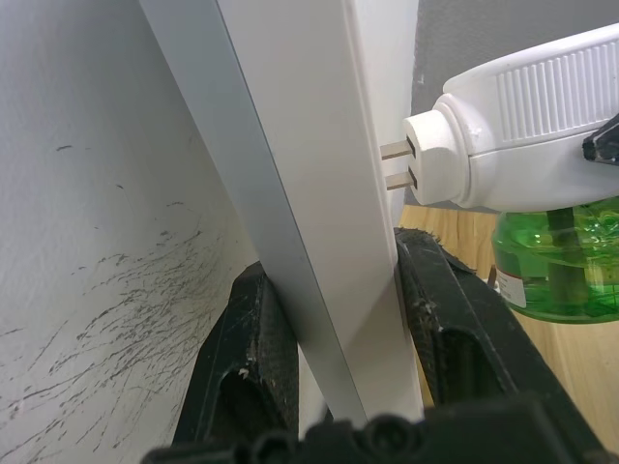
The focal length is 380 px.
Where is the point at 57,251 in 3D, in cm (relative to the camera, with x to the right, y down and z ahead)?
(-5.0, 0.4, 7.4)

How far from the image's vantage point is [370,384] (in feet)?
0.315

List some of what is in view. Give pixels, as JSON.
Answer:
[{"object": "green bottle", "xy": [559, 268]}]

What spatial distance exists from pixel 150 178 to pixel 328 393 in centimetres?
7.2

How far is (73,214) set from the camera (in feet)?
0.249

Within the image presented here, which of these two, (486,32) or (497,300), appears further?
(486,32)

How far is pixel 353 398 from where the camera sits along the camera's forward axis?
100 millimetres

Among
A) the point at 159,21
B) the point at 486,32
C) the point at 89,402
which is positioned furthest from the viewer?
the point at 486,32

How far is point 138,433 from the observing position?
0.342ft

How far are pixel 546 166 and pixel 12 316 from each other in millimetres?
114

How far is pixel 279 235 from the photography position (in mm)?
76

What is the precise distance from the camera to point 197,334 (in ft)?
0.388

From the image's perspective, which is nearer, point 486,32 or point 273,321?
point 273,321

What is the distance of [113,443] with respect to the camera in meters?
0.096

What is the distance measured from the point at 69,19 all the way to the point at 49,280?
49 mm

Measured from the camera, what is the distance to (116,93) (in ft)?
0.253

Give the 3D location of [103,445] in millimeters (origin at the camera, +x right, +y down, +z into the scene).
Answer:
(-51, 53, 93)

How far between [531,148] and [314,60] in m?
0.055
